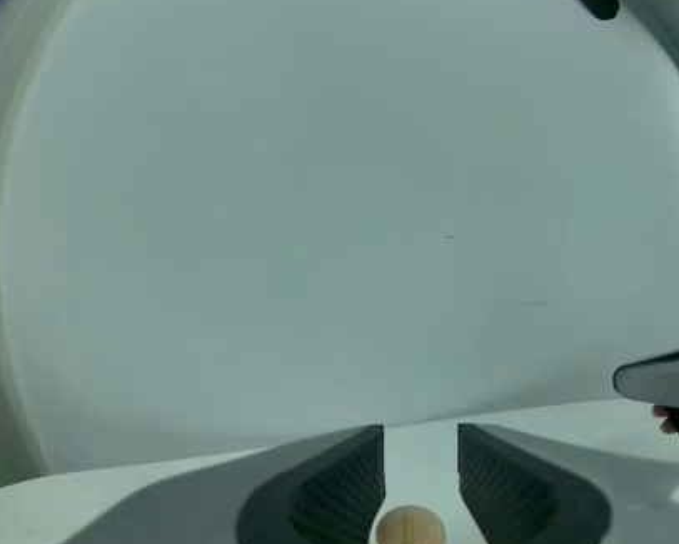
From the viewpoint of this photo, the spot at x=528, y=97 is 27.6 centimetres away.
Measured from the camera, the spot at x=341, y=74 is 26.1 centimetres away.
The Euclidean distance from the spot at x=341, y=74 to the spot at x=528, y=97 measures 27.9 centimetres.
